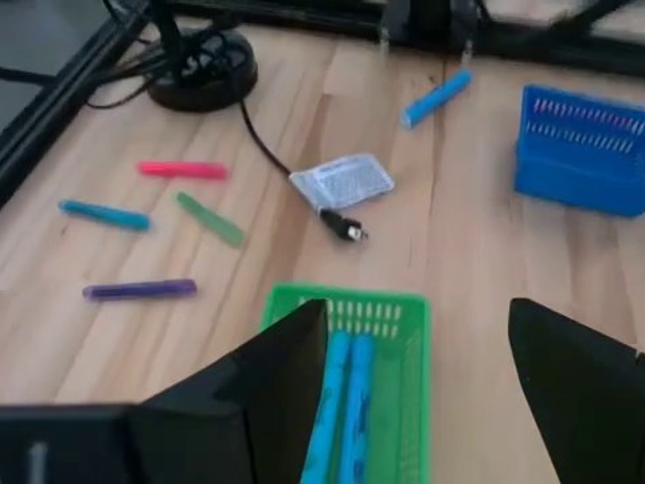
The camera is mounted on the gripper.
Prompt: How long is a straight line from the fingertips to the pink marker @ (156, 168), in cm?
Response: About 40.1 cm.

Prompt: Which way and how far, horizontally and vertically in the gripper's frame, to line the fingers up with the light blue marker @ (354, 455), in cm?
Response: 2.9 cm left and 17.0 cm down.

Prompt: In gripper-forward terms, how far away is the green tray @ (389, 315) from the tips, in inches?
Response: About 7.5 in.

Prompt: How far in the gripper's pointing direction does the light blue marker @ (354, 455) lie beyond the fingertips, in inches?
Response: About 4.9 in.

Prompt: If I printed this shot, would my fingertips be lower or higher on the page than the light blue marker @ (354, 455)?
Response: Higher.

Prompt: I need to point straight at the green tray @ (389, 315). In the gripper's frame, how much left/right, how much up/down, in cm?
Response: 0.6 cm left and 10.4 cm down.

